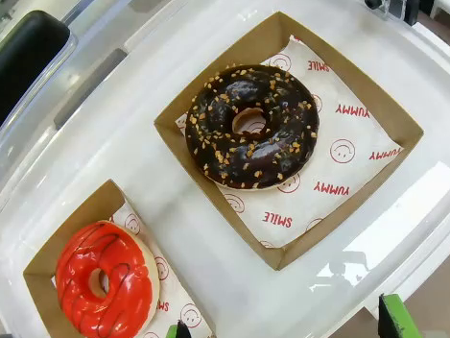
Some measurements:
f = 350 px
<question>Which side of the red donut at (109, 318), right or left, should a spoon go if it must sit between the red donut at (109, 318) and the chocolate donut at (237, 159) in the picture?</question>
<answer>right</answer>
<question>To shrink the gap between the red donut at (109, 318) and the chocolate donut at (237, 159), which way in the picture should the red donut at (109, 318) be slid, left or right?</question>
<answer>right</answer>
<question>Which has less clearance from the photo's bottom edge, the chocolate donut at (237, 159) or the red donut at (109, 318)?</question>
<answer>the red donut</answer>
